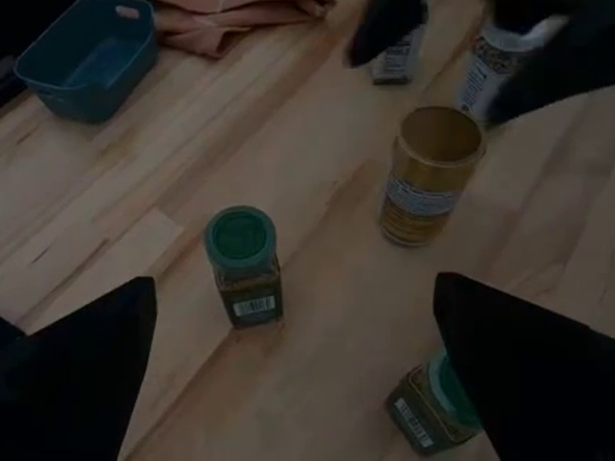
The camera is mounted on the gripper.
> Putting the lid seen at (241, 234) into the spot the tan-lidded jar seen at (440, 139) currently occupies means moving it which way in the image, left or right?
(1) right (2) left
1
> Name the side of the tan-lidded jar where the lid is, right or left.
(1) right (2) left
2
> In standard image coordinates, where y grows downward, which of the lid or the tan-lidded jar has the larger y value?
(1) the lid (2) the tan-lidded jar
1
